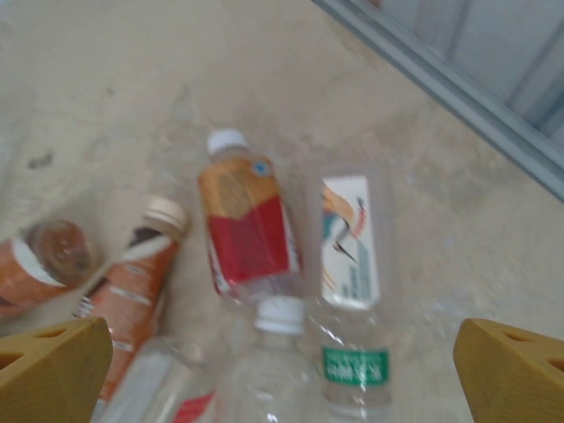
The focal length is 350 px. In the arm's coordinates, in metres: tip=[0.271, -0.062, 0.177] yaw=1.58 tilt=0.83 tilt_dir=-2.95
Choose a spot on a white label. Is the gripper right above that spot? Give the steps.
White label: pixel (352, 239)
Going straight down, the gripper lands at: (330, 335)
Offset right in the picture ~ 0.020 m
Offset up in the picture ~ 0.053 m
Picture right, in the arm's axes = (cos(yaw), sin(yaw)) = (cos(1.58), sin(1.58)) = (-0.009, 1.000)
Picture up, in the arm's axes = (-sin(yaw), cos(yaw)) = (-1.000, -0.009)
Move = offset right * picture right + offset up * picture up = 0.020 * (-0.009, 1.000) + 0.053 * (-1.000, -0.009) = (-0.053, 0.020) m
Target = tip + move = (0.271, -0.062) + (-0.053, 0.020) = (0.218, -0.042) m
Distance to move = sqrt((-0.053)**2 + 0.020**2) = 0.057 m
Lined up (within 0.02 m)? 0.057 >= 0.02, so no
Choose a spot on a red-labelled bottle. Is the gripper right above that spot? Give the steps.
Red-labelled bottle: pixel (248, 239)
Going straight down, the gripper lands at: (330, 335)
Offset right in the picture ~ -0.044 m
Offset up in the picture ~ 0.057 m
Picture right, in the arm's axes = (cos(yaw), sin(yaw)) = (cos(1.58), sin(1.58)) = (-0.009, 1.000)
Picture up, in the arm's axes = (-sin(yaw), cos(yaw)) = (-1.000, -0.009)
Move = offset right * picture right + offset up * picture up = -0.044 * (-0.009, 1.000) + 0.057 * (-1.000, -0.009) = (-0.057, -0.045) m
Target = tip + move = (0.271, -0.062) + (-0.057, -0.045) = (0.214, -0.107) m
Distance to move = sqrt((-0.057)**2 + (-0.045)**2) = 0.073 m
Lined up (within 0.02 m)? 0.073 >= 0.02, so no
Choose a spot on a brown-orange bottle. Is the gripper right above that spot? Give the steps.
Brown-orange bottle: pixel (133, 278)
Going straight down, the gripper lands at: (330, 335)
Offset right in the picture ~ -0.132 m
Offset up in the picture ~ 0.037 m
Picture right, in the arm's axes = (cos(yaw), sin(yaw)) = (cos(1.58), sin(1.58)) = (-0.009, 1.000)
Picture up, in the arm's axes = (-sin(yaw), cos(yaw)) = (-1.000, -0.009)
Move = offset right * picture right + offset up * picture up = -0.132 * (-0.009, 1.000) + 0.037 * (-1.000, -0.009) = (-0.036, -0.132) m
Target = tip + move = (0.271, -0.062) + (-0.036, -0.132) = (0.235, -0.194) m
Distance to move = sqrt((-0.036)**2 + (-0.132)**2) = 0.137 m
Lined up (within 0.02 m)? 0.137 >= 0.02, so no
